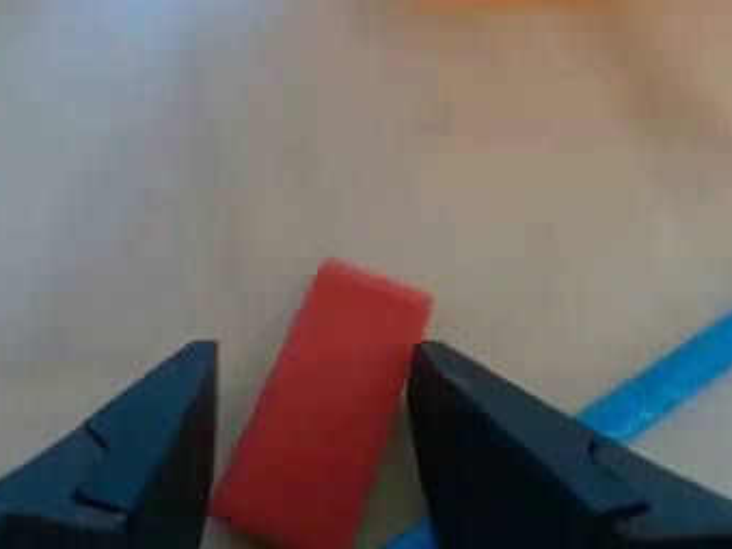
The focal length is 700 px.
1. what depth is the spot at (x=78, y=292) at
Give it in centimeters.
Roughly 10.8 cm from the viewpoint.
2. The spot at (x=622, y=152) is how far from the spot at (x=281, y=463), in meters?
roughly 0.088 m
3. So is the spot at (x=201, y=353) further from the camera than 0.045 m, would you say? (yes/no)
Yes
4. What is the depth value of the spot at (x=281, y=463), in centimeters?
About 9.8 cm from the camera.
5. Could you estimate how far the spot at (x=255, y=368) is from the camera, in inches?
Roughly 4.2 in from the viewpoint.
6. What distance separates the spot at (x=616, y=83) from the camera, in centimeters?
Around 14.9 cm.
